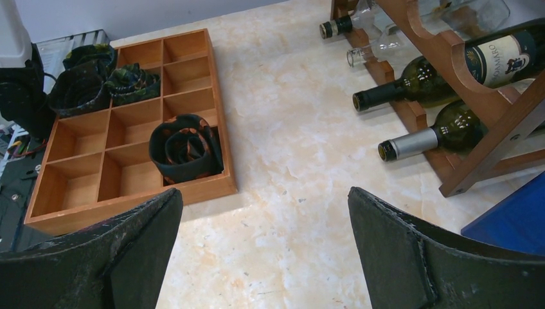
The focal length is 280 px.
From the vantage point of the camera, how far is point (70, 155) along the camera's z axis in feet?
1.437

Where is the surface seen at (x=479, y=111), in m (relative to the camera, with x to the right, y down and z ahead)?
(0.207, -0.045, 0.276)

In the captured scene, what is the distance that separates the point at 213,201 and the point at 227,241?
0.062 meters

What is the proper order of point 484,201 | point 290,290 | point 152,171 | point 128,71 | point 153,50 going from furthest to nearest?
point 153,50 → point 128,71 → point 152,171 → point 484,201 → point 290,290

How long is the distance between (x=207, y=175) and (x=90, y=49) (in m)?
0.367

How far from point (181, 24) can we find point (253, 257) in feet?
2.002

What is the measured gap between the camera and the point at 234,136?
1.462 ft

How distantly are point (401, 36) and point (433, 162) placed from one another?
22.7 centimetres

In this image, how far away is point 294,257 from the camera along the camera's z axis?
33.4 centimetres

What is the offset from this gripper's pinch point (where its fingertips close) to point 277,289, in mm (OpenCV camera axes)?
(10, 131, 167)

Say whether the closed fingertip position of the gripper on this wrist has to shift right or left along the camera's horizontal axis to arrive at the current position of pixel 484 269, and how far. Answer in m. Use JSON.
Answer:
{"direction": "right", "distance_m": 0.047}

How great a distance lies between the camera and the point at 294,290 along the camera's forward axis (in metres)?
0.314

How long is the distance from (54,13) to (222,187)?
1.995 ft

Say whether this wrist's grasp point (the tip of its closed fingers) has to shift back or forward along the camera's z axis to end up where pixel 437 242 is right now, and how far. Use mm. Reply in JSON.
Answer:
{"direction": "back", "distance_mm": 70}

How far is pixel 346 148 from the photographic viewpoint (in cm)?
41.2

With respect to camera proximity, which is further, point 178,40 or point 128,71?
point 178,40

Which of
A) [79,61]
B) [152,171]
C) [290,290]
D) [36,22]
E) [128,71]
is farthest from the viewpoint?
[36,22]

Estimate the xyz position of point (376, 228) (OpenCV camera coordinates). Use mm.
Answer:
(41, 29, 110)

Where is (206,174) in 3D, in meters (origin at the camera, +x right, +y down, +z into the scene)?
(-0.083, 0.022, 0.352)

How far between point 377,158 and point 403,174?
0.133 feet

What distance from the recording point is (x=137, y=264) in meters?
0.098

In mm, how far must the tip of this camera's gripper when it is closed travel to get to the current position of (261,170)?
256

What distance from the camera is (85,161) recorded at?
403 millimetres

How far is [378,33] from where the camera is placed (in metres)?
0.478

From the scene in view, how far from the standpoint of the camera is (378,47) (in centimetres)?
46.3

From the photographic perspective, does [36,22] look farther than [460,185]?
Yes

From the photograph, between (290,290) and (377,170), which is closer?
(290,290)
